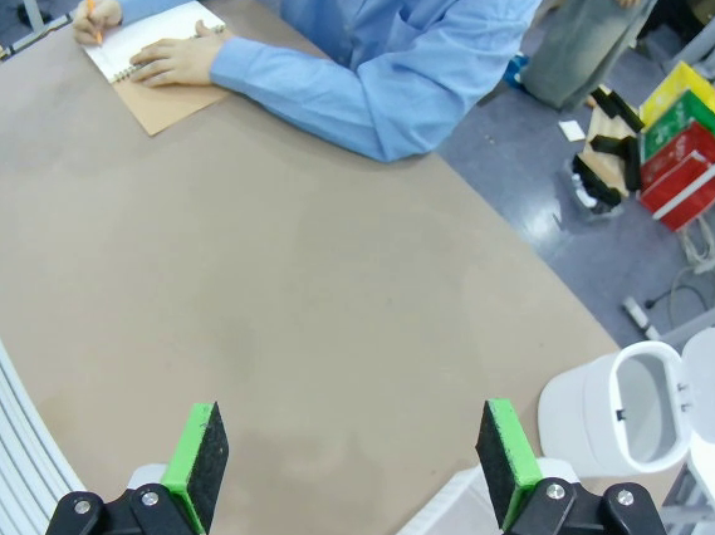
Measure how far the spot at pixel [435, 358] and the notebook seen at [146, 35] are from each other. Tell me briefly. -> Around 0.656 meters, point to point.
Measure how far the spot at pixel [207, 156] and the spot at pixel [460, 20] are from each other. Tell me briefly. -> Around 0.363 meters, point to point.
Measure how far the spot at pixel [447, 191] and the spot at pixel [396, 243] are from each other. Tell me briefly. -> Around 0.113 meters, point to point.
Measure how far the spot at pixel [393, 298] and the spot at pixel [617, 413] are from each other. Tell me briefly. -> Around 0.273 meters, point to point.
How far does the camera sit from the notebook seen at [146, 35]? Tell me briefly. -> Depth: 0.620 meters.
I want to know how far the spot at pixel [447, 191] is from the camera. Answer in a sentence. -> It's about 0.594 meters away.
which one closer to camera, the spot at pixel [617, 413] or the spot at pixel [393, 298]? Answer in a sentence. -> The spot at pixel [617, 413] sits closer.
